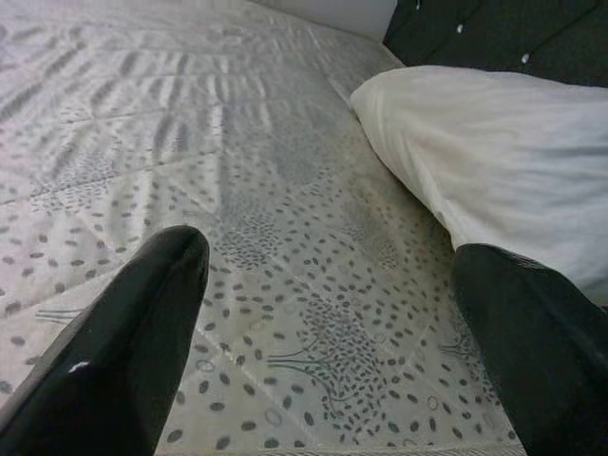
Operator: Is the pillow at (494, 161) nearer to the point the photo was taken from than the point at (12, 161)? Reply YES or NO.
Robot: NO
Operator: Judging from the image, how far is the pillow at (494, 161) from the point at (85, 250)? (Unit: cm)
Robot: around 37.2 cm
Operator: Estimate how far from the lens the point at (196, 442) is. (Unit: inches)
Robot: around 8.4 in
